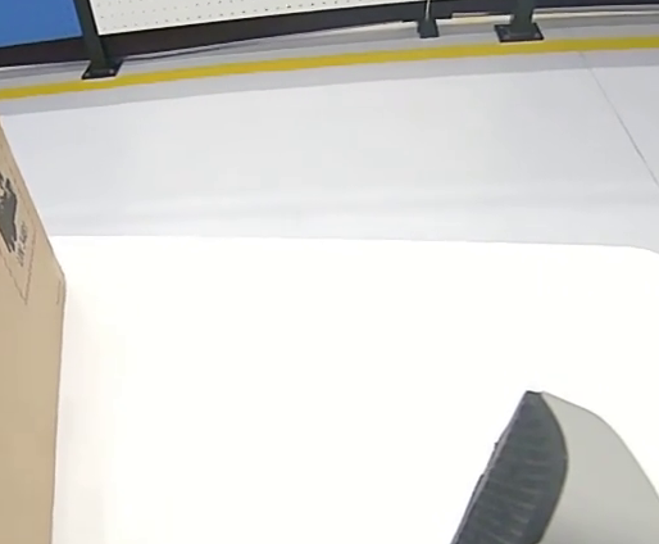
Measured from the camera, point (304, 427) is 1.2 feet away.
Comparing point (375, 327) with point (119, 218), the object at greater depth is point (119, 218).
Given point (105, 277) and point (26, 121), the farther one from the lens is point (26, 121).
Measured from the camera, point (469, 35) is 7.7 feet away.
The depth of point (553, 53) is 7.3 feet.
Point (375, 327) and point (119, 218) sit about 4.4 feet from each other.
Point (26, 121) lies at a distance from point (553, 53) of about 5.8 feet.
